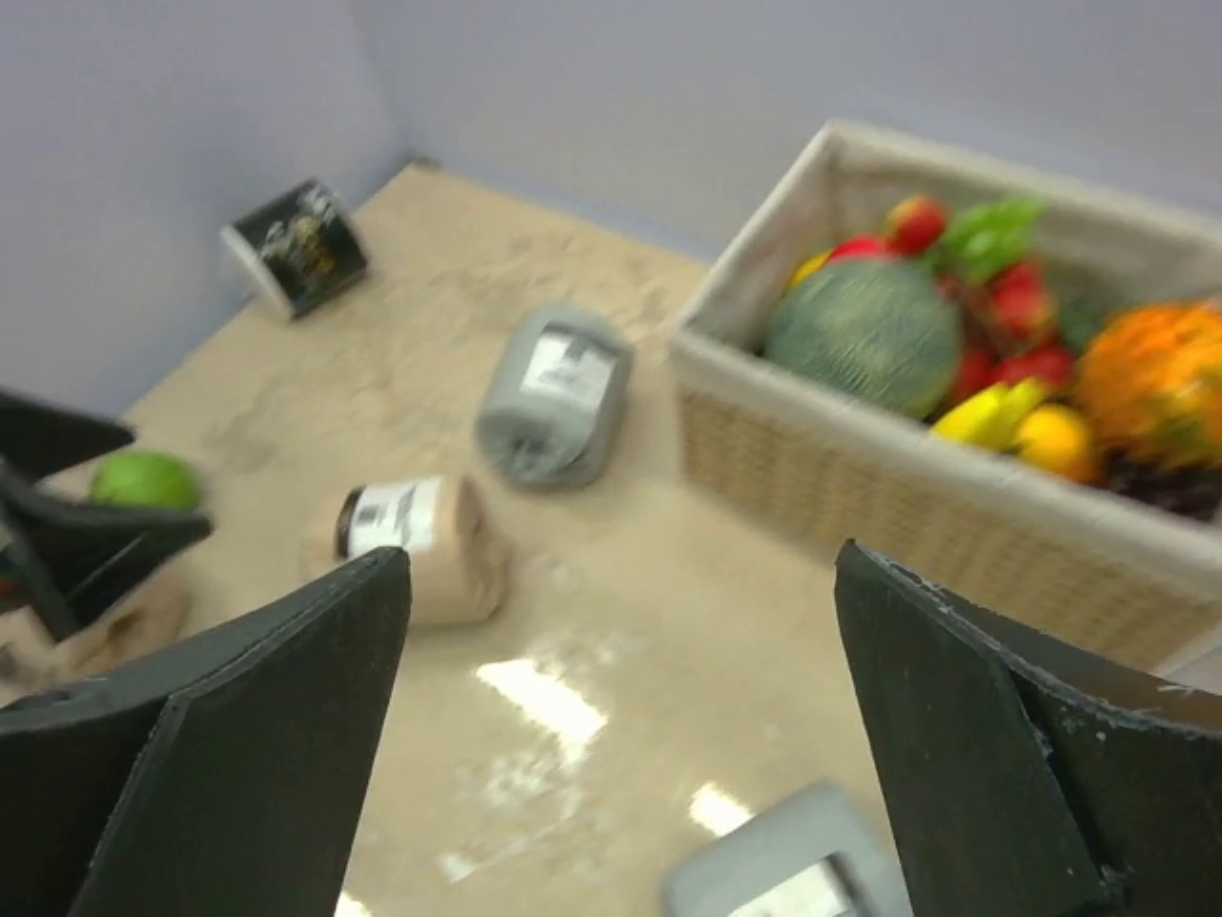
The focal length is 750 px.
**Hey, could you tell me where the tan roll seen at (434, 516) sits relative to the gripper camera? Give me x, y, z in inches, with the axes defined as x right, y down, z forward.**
(-5.1, 1.2, 20.0)

